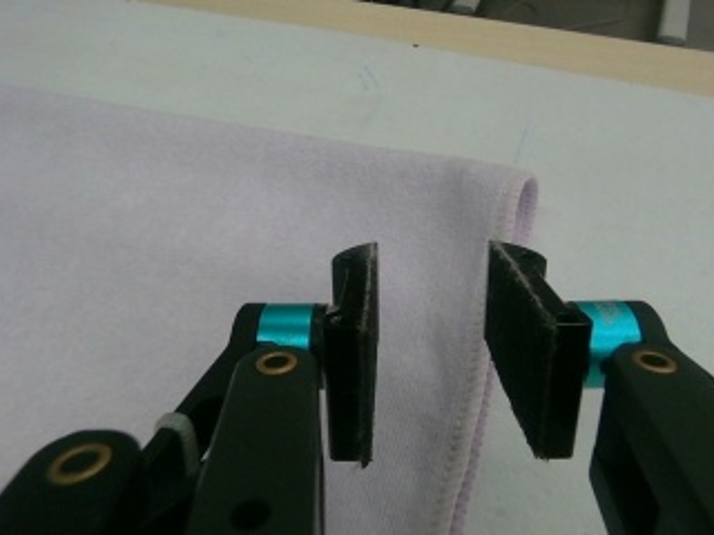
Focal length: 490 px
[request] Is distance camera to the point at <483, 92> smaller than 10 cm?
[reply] No
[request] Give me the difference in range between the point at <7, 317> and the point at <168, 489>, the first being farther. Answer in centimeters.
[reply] ~11.8 cm
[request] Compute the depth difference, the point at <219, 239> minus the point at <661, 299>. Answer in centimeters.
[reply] ~3.3 cm
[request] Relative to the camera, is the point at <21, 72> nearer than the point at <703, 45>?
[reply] Yes
